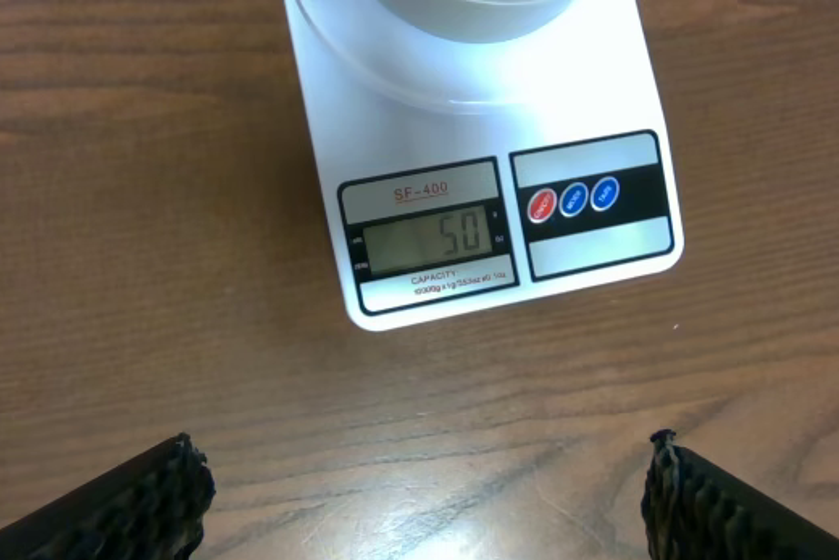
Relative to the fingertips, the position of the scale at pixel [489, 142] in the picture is higher.
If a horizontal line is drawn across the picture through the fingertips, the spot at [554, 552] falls below it.
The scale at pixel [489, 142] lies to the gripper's right.
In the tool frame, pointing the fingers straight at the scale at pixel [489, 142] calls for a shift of 0.025 m right and 0.032 m up.
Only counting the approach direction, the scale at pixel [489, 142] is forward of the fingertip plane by 0.153 m.
